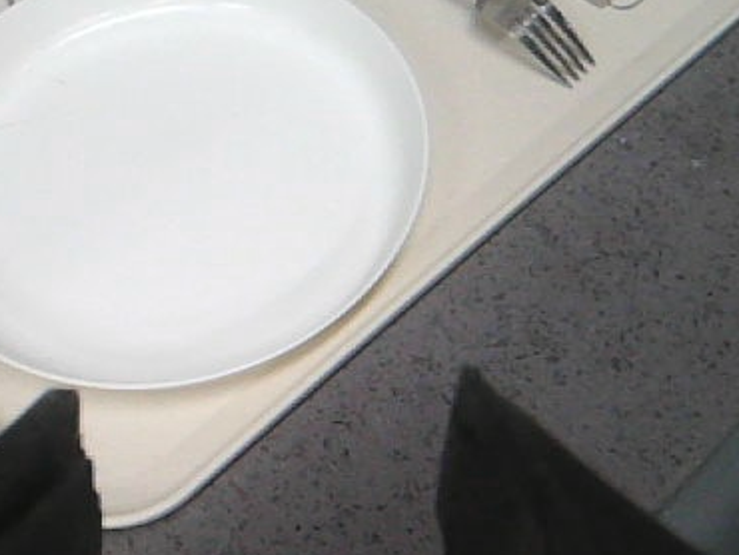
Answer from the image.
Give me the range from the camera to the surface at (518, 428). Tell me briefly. The surface at (518, 428) has a depth from the camera of 4.2 in.
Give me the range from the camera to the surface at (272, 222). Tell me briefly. The surface at (272, 222) has a depth from the camera of 13.2 in.
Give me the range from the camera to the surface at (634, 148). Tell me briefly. The surface at (634, 148) has a depth from the camera of 14.1 in.
